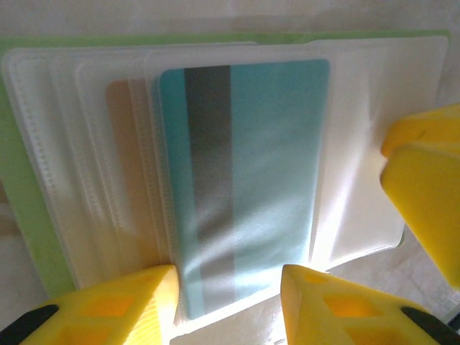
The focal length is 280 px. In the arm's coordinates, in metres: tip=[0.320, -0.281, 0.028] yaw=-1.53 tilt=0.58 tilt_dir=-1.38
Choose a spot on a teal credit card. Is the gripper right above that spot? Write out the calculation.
Teal credit card: at (243, 123)
Where the gripper would land: (218, 268)
Error right in the picture ≈ 0.007 m
Error up in the picture ≈ 0.050 m
Picture right, in the arm's axes = (cos(yaw), sin(yaw)) = (cos(-1.53), sin(-1.53)) = (0.041, -0.999)
Picture up, in the arm's axes = (-sin(yaw), cos(yaw)) = (0.999, 0.041)
Move = error right * picture right + error up * picture up = 0.007 * (0.041, -0.999) + 0.050 * (0.999, 0.041) = (0.050, -0.005) m
Goal = tip + move = (0.320, -0.281) + (0.050, -0.005) = (0.370, -0.286) m
Length of the move = sqrt(0.050^2 + (-0.005)^2) = 0.050 m
Lined up (within 0.02 m)? 0.050 >= 0.02, so no
